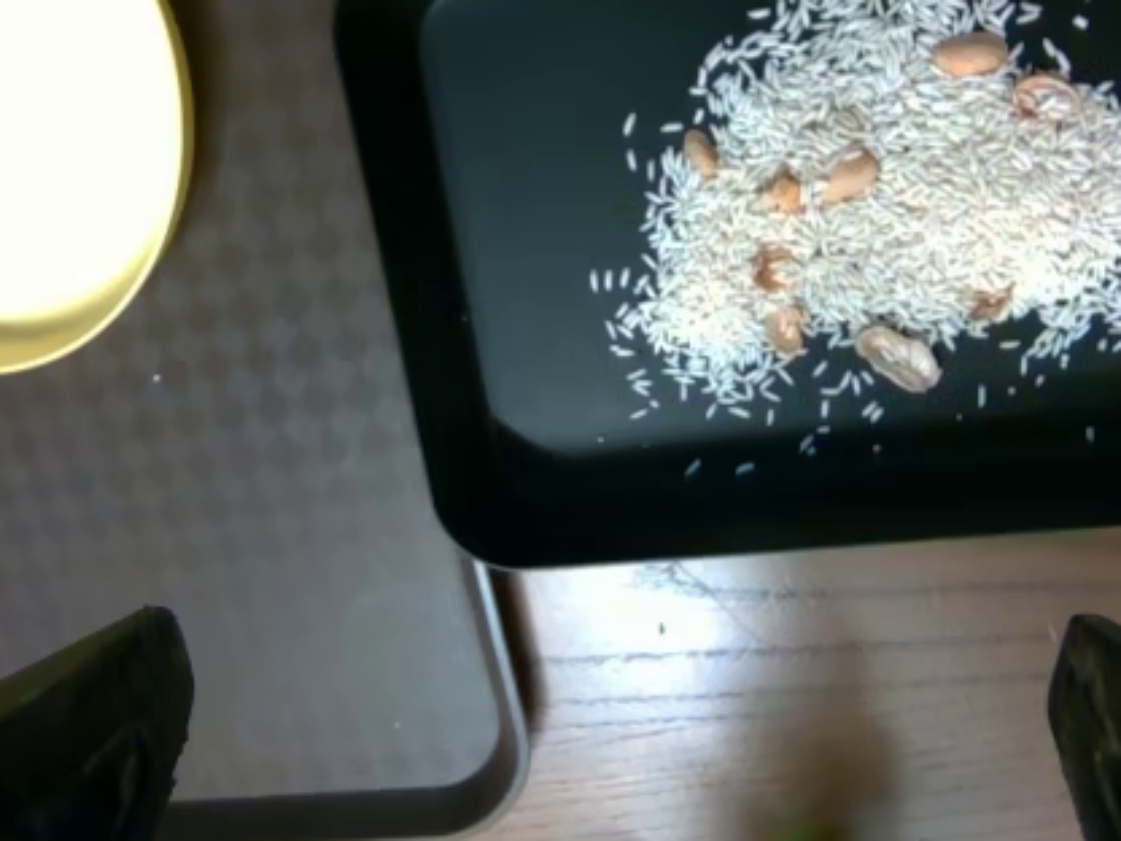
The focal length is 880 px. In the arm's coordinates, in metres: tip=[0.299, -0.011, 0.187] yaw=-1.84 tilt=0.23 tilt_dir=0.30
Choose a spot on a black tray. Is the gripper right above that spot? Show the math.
Black tray: pixel (529, 20)
Going straight down, the gripper lands at: (688, 335)
Error right in the image ≈ -0.051 m
Error up in the image ≈ 0.097 m
Image right, in the arm's axes = (cos(yaw), sin(yaw)) = (cos(-1.84), sin(-1.84)) = (-0.266, -0.964)
Image up, in the arm's axes = (-sin(yaw), cos(yaw)) = (0.964, -0.266)
Move = error right × image right + error up × image up = -0.051 × (-0.266, -0.964) + 0.097 × (0.964, -0.266) = (0.107, 0.023) m
Goal = tip + move = (0.299, -0.011) + (0.107, 0.023) = (0.406, 0.012) m
Distance to move = √(0.107² + 0.023²) = 0.109 m
Lined up (within 0.02 m)? 0.109 ≥ 0.02, so no
